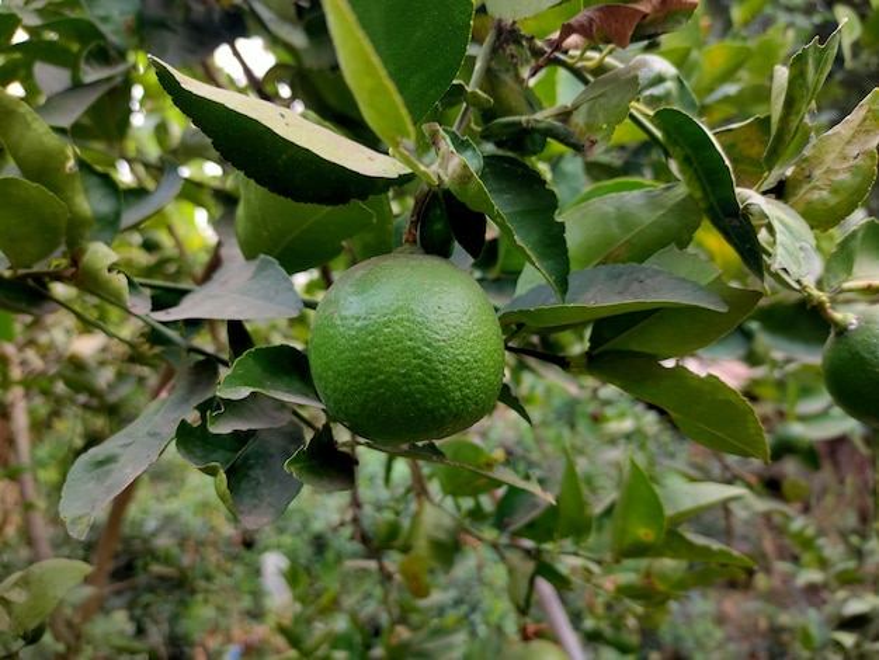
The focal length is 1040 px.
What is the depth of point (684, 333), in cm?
37.2
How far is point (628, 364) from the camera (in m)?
0.39
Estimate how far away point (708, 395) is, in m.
0.38
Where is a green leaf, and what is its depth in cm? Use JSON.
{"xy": [281, 145], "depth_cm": 31.2}
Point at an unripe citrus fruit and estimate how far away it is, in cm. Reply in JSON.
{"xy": [406, 350], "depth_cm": 31.9}
